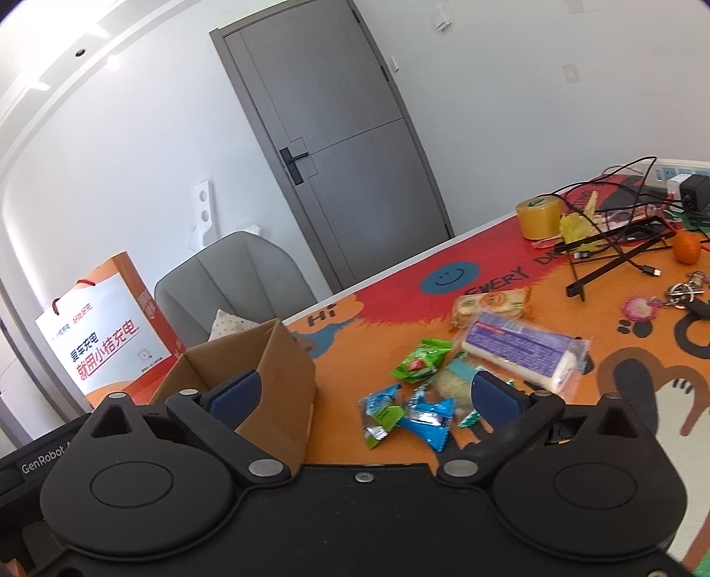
Guess how far the point at (184,88) is from the lens.
(A) 148.5 centimeters
(B) 608.8 centimeters
(C) 73.3 centimeters
(D) 300.6 centimeters
Answer: (A) 148.5 centimeters
Is the tape roll near (539,217) more remote from the camera than the cracker pack near (493,304)?
(A) Yes
(B) No
Answer: (A) Yes
how far between the tape roll near (539,217) and the black stand near (597,272)
(A) 35.8 centimeters
(B) 16.1 centimeters
(C) 24.0 centimeters
Answer: (B) 16.1 centimeters
